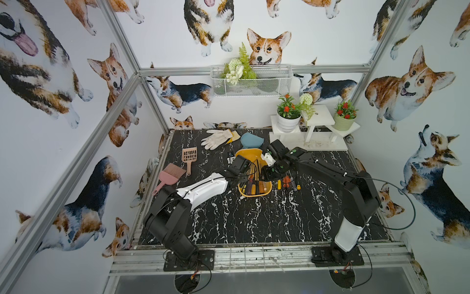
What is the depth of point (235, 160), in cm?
71.1
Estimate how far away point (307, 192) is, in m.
0.947
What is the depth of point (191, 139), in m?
1.198
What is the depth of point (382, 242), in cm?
81.3
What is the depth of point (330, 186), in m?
0.547
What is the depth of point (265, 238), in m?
0.810
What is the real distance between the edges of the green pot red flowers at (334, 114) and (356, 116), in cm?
10.4
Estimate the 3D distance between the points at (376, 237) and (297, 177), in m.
0.425
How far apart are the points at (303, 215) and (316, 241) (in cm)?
11.7
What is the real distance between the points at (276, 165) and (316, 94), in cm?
58.8
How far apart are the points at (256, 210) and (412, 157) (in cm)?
69.9
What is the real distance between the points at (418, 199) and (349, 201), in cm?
48.0
